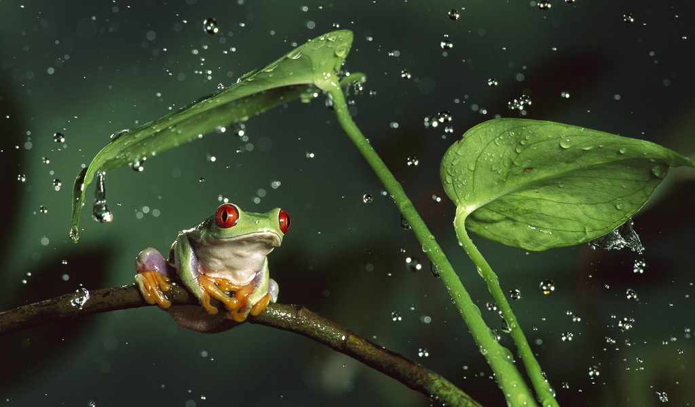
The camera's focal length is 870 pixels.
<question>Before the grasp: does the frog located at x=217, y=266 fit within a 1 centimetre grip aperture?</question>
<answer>No</answer>
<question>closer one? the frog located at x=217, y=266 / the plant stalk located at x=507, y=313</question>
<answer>That would be the plant stalk.</answer>
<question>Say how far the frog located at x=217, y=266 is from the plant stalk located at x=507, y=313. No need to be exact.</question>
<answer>The distance is about 10 centimetres.</answer>
